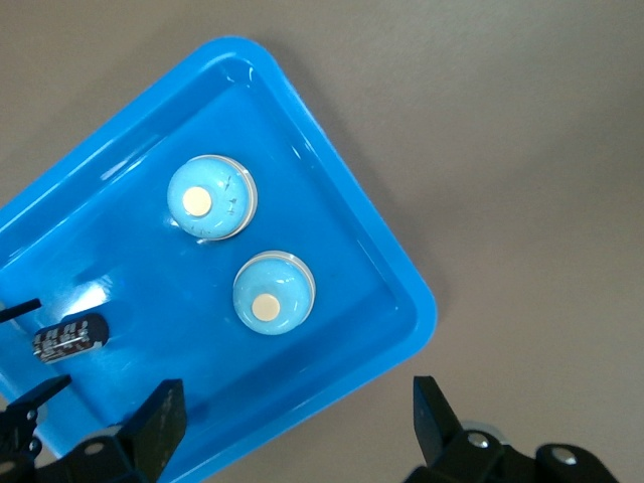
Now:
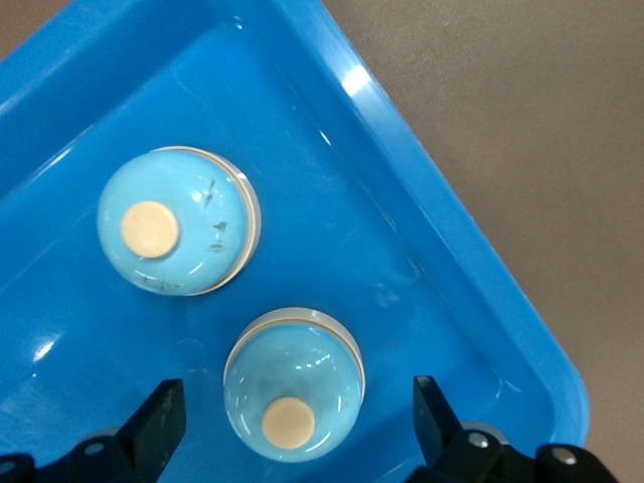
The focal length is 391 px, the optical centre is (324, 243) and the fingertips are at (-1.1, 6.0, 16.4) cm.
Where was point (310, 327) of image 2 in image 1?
[283, 260]
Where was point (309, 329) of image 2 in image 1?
[282, 261]
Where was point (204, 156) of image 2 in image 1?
[225, 161]
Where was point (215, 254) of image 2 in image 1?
[230, 216]
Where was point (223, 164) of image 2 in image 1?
[235, 165]
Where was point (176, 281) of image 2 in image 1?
[209, 229]
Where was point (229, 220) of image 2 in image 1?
[238, 198]
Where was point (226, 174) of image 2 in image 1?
[237, 171]
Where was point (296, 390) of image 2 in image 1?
[271, 291]
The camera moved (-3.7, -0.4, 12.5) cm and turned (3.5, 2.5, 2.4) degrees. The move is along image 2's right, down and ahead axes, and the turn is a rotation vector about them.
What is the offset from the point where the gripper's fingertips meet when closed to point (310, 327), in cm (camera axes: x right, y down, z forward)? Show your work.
Match in image 1: (283, 260)
Lens distortion: small
Without the rotation = (283, 260) rotated by (-3.5, -2.5, -2.4) degrees = (267, 286)
Shift in x = 267 − 310 = -43 px
Pixels from centre = 267 − 324 = -57 px
Depth = (focal length × move right − pixels from centre × move ahead) ÷ shift = (391 × (-3.7) − (-57) × 12.5) ÷ (-43) = (-1446.7 − (-712.5)) ÷ (-43) = -734.2 ÷ (-43) = 17.1 cm
Right of the camera = (x − centre x) × depth ÷ focal length = (310 − 324) × 17.1 ÷ 391 = -0.6 cm
Down from the camera = (y − centre y) × depth ÷ focal length = (327 − 243) × 17.1 ÷ 391 = 3.7 cm
From the fingertips = (right, down, depth) − fingertips = (-0.6, 3.7, 17.1) − (-1.1, 6.0, 16.4) = (0.5, -2.3, 0.7) cm
Would closing now pinch that exact spot? no
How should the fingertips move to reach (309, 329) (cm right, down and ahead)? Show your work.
Match in image 1: (282, 261)
Lens distortion: small
Without the rotation = (282, 261) rotated by (-3.5, -2.5, -2.4) degrees = (266, 287)
Shift in x = 266 − 309 = -43 px
Pixels from centre = 266 − 324 = -58 px
Depth = (focal length × move right − pixels from centre × move ahead) ÷ shift = (391 × (-3.7) − (-58) × 12.5) ÷ (-43) = (-1446.7 − (-725)) ÷ (-43) = -721.7 ÷ (-43) = 16.8 cm
Right of the camera = (x − centre x) × depth ÷ focal length = (309 − 324) × 16.8 ÷ 391 = -0.6 cm
Down from the camera = (y − centre y) × depth ÷ focal length = (329 − 243) × 16.8 ÷ 391 = 3.7 cm
From the fingertips = (right, down, depth) − fingertips = (-0.6, 3.7, 16.8) − (-1.1, 6.0, 16.4) = (0.5, -2.3, 0.4) cm
Would closing now pinch that exact spot? no
